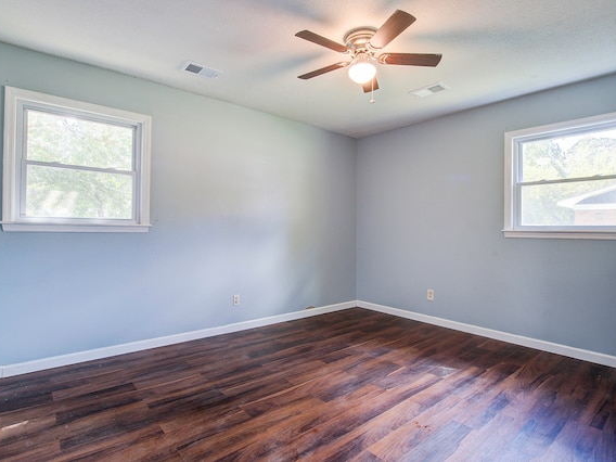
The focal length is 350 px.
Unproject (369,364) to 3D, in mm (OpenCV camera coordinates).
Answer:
(540, 1186, 3157)

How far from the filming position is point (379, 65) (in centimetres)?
309

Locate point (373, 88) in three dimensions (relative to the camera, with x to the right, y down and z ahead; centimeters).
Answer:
(55, -121, 302)

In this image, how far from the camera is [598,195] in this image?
11.0 feet

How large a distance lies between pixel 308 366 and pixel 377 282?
2340mm

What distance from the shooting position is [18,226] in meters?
2.73

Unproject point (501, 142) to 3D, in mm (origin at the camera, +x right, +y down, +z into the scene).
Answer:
(2101, -961, 3921)

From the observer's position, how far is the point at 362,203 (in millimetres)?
5400

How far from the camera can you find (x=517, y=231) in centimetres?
377

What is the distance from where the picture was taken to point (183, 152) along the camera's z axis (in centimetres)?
365

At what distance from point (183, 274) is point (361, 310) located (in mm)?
2669

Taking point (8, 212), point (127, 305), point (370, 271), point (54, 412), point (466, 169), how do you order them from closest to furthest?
point (54, 412) → point (8, 212) → point (127, 305) → point (466, 169) → point (370, 271)

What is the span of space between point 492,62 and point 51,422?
13.7 feet

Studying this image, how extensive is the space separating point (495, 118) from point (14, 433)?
4884 mm

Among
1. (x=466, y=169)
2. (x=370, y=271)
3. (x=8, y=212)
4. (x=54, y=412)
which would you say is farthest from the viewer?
(x=370, y=271)

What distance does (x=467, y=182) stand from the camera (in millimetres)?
4217

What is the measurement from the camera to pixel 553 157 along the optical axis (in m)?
3.63

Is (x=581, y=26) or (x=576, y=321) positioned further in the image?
(x=576, y=321)

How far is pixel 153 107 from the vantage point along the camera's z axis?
3.44 m

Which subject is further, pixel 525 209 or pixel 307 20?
pixel 525 209

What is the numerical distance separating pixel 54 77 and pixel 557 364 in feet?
16.4

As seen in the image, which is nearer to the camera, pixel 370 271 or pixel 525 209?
pixel 525 209

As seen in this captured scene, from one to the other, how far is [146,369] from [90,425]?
2.69 feet
